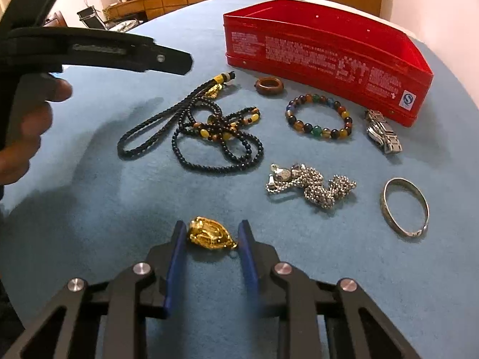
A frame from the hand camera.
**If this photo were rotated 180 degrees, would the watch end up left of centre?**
yes

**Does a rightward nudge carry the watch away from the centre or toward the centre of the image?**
away from the centre

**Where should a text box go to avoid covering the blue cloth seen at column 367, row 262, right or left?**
left

